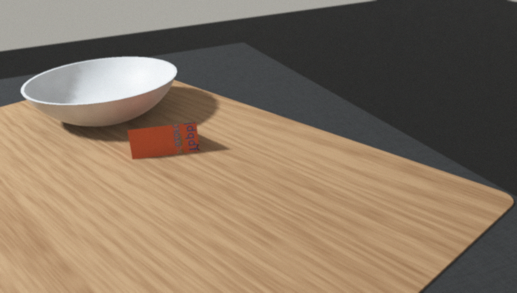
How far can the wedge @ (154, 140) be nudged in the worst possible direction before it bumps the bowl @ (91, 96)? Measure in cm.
3.2 cm
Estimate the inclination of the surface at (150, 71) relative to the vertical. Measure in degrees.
34°
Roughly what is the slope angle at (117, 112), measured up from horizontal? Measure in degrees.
51°
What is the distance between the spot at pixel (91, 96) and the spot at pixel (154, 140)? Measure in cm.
20.1 cm
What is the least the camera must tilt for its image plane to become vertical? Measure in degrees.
25°
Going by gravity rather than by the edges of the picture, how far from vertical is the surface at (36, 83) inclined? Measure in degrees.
26°
